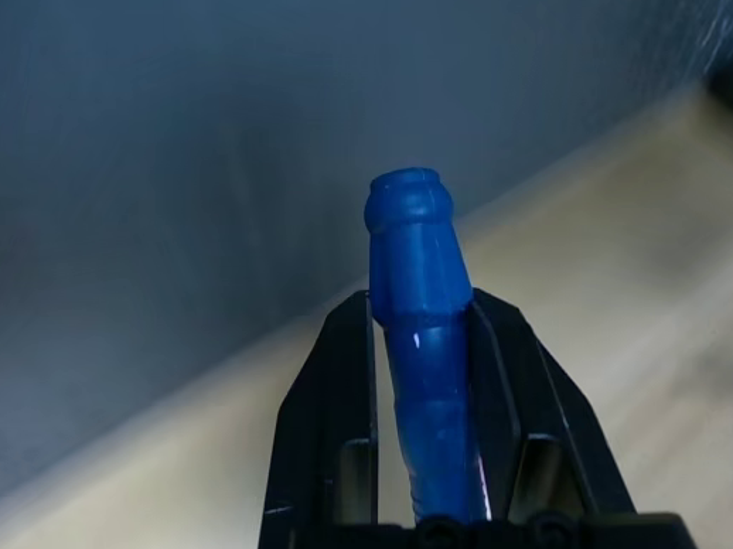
Question: If you measured straight from the screwdriver at (425,324) to the spot at (512,418) with a ruler, what would you get?
(A) 3.5 centimeters
(B) 5.0 centimeters
Answer: A

Question: Estimate the real-world distance between the spot at (389,276) and the spot at (355,374).
(A) 2.1 centimeters
(B) 3.2 centimeters
(C) 1.4 centimeters
(D) 1.0 centimeters
Answer: B

Question: From where the camera sits, does the screwdriver at (425,324) lie nearer than the spot at (545,389)?
(A) No
(B) Yes
Answer: A

Question: How far is the spot at (389,276) from me, looking through this camera?
(A) 12.5 centimeters
(B) 8.9 centimeters
(C) 17.7 centimeters
Answer: A

Question: Work out whether the spot at (278,514) or the spot at (408,154) is the more distant one.
(A) the spot at (408,154)
(B) the spot at (278,514)
Answer: A

Question: Estimate the distance from the camera to the spot at (512,418).
(A) 8.9 centimeters
(B) 6.0 centimeters
(C) 13.3 centimeters
(D) 4.0 centimeters
Answer: A

